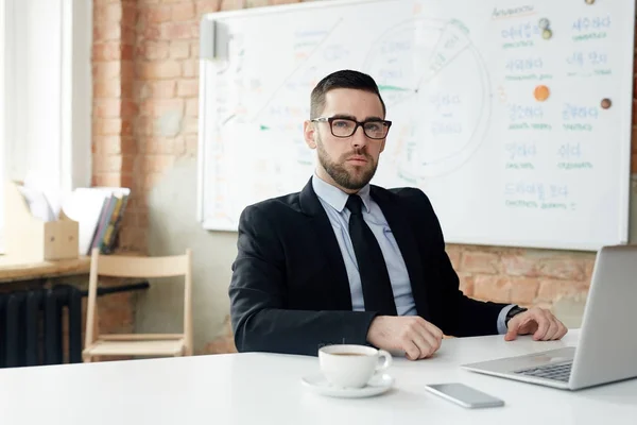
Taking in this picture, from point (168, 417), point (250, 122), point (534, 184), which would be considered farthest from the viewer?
point (250, 122)

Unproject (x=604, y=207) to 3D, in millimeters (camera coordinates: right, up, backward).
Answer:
(1085, 18, -2936)

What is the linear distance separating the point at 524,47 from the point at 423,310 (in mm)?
1537

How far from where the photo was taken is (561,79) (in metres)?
3.03

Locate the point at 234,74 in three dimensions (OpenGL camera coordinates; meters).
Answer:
(-0.42, 0.69, -3.87)

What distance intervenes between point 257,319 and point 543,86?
6.20ft

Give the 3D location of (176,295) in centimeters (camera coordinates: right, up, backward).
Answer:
(-75, -44, -409)

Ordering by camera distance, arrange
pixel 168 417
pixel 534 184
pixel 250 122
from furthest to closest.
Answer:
pixel 250 122
pixel 534 184
pixel 168 417

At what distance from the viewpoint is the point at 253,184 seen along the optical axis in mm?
3822

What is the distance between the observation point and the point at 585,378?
4.18 ft

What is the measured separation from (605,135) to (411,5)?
3.32ft

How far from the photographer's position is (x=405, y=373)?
140 centimetres

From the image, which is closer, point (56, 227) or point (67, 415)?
point (67, 415)

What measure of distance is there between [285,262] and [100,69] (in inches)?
103

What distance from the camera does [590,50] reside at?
9.70ft

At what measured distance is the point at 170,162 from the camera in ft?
13.4

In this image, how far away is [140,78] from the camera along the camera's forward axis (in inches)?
163

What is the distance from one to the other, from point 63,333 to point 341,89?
2.42 m

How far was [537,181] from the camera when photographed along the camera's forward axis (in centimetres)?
309

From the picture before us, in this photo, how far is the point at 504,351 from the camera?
1637mm

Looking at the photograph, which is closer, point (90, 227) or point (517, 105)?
point (517, 105)

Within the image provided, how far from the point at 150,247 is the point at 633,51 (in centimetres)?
257
